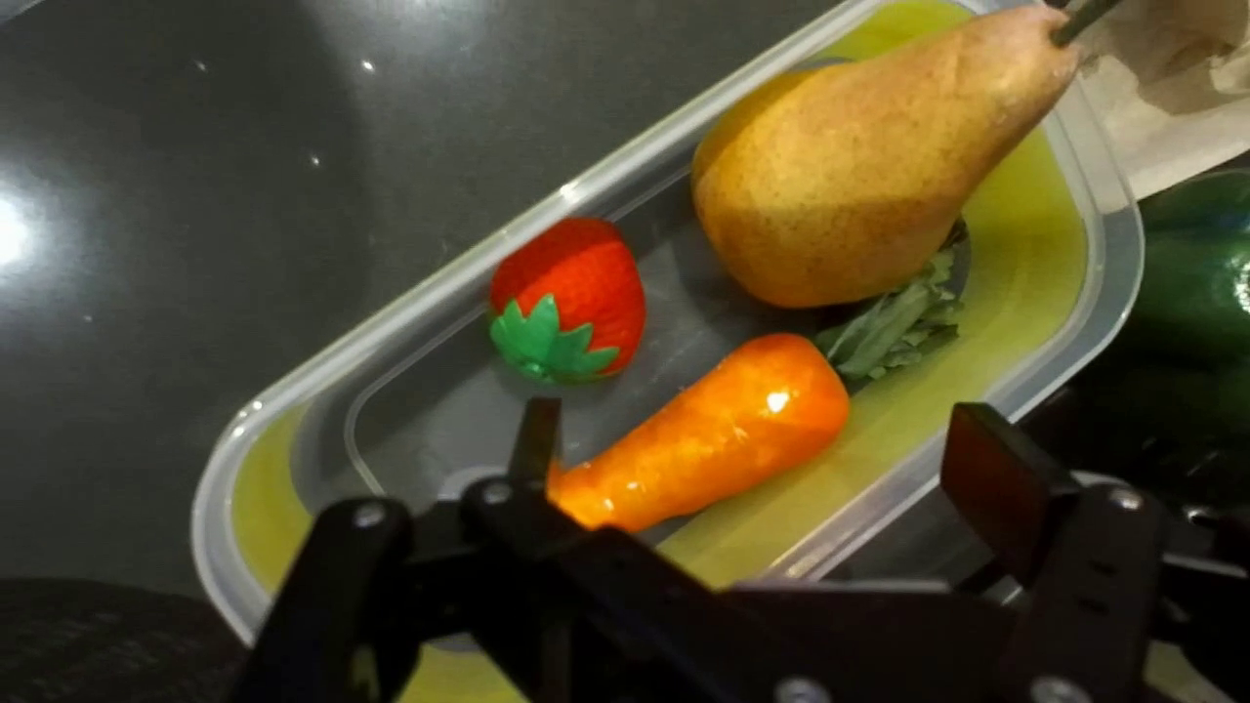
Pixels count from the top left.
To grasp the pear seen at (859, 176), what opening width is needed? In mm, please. 51mm
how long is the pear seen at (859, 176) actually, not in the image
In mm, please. 82mm
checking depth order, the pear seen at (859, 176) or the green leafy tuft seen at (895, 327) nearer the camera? The pear
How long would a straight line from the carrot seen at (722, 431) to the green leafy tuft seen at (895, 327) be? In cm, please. 6.7cm
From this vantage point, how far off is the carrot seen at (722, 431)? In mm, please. 197mm
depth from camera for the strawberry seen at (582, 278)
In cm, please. 18.0cm
